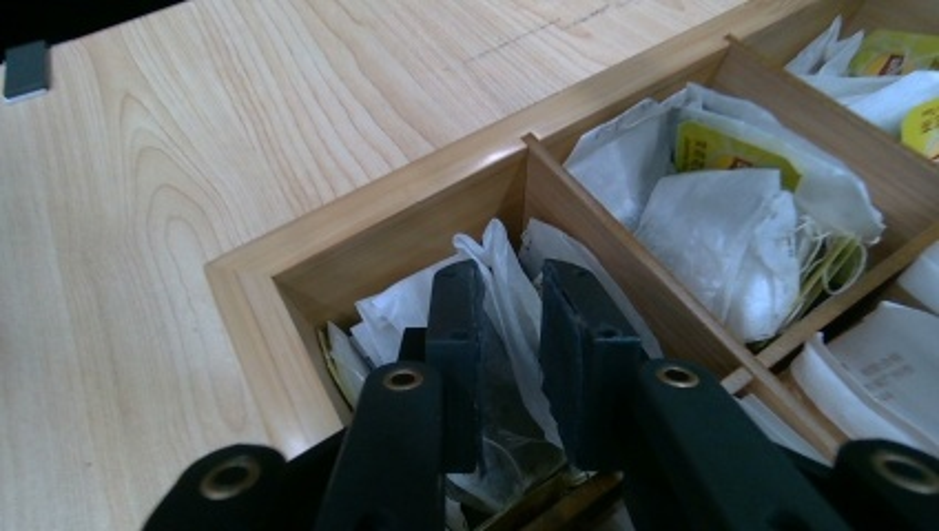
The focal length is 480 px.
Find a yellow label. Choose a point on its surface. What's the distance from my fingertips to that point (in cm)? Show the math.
Where the fingertips would meet: at (506, 293), depth ≈ 11.2 cm
Yellow label: at (709, 149), depth ≈ 12.8 cm
Forward = object depth − fingertip depth = 12.8 − 11.2 = 1.6 cm
Right of the fingertips ≈ 5.6 cm
Down from the fingertips ≈ -3.8 cm
Total distance = √(forward² + right² + down²) = √(1.6² + 5.6² + (-3.8)²) = 7.0 cm
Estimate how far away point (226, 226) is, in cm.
20.2
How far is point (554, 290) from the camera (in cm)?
8.5
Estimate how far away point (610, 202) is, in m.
0.141
